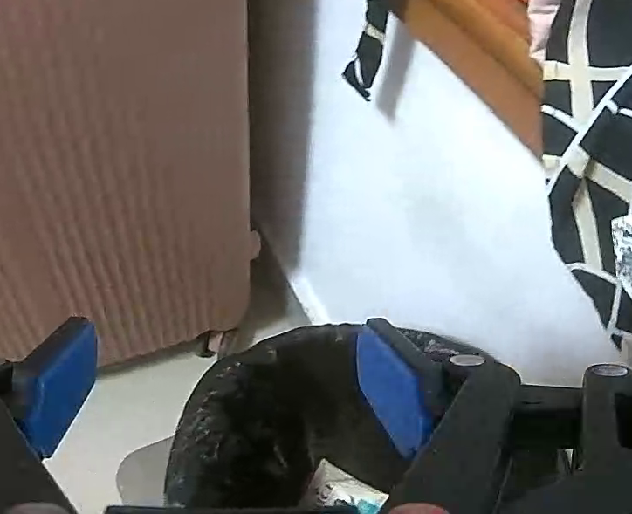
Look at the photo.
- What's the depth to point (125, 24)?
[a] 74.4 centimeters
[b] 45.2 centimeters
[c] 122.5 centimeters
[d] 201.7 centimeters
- b
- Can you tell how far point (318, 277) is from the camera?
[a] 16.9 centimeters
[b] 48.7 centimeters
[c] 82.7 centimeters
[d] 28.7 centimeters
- c
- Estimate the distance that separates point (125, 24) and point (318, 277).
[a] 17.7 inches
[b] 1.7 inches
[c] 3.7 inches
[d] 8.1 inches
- a
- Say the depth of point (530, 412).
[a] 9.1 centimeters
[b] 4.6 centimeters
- a
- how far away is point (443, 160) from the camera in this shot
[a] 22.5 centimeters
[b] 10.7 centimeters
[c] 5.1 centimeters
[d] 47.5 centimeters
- d
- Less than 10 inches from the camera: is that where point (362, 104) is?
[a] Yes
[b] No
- b
